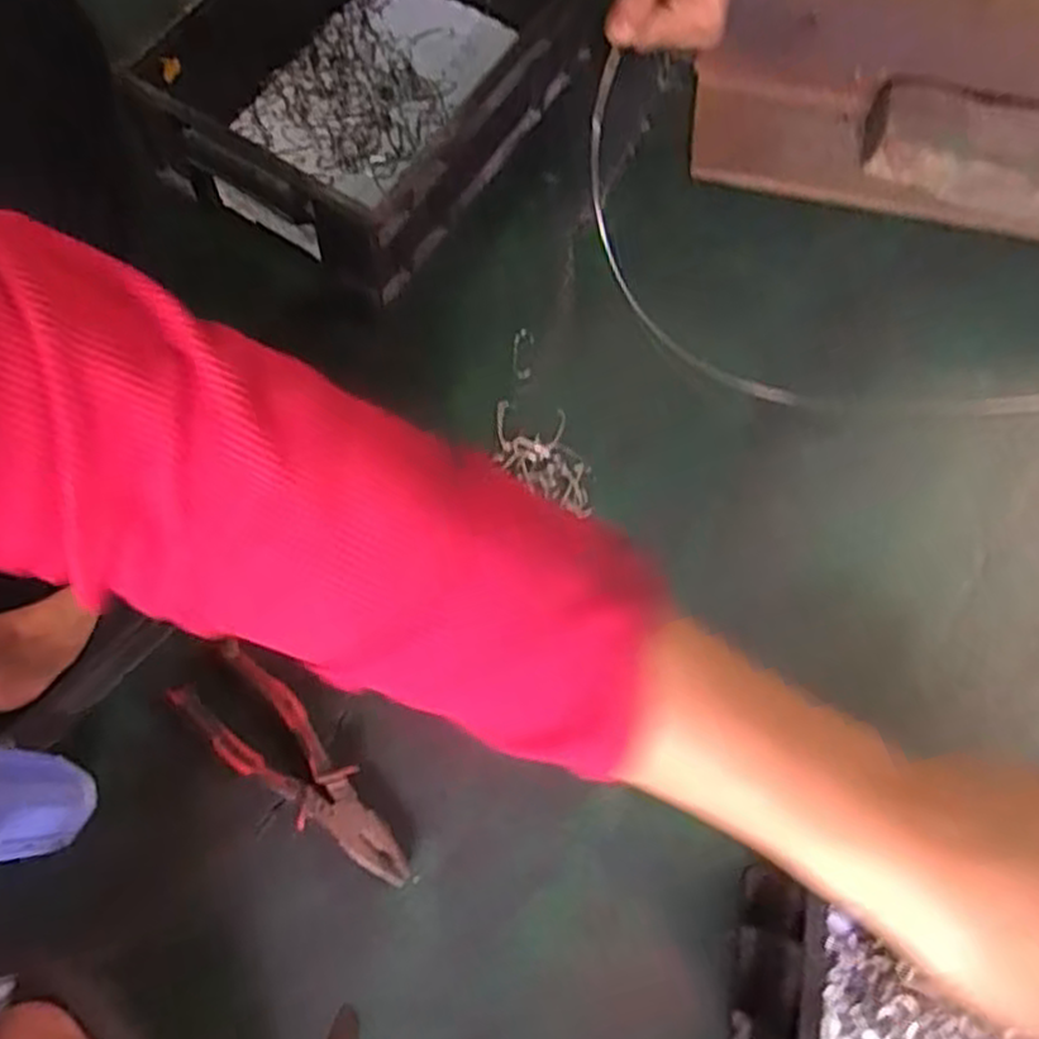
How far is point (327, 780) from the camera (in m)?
0.585
